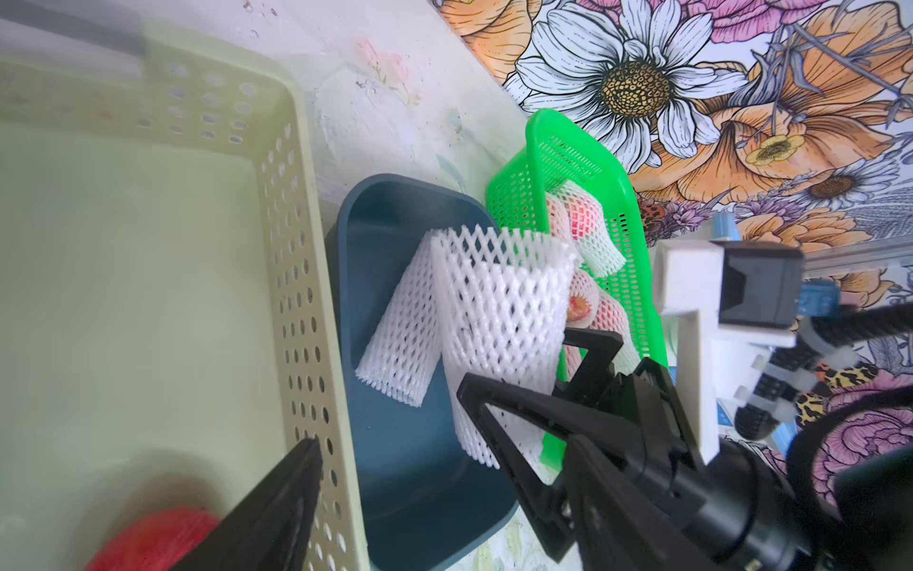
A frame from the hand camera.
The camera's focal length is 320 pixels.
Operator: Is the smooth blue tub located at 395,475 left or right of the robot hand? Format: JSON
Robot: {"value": "left"}
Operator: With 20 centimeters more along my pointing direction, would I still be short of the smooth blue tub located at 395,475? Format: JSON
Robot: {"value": false}
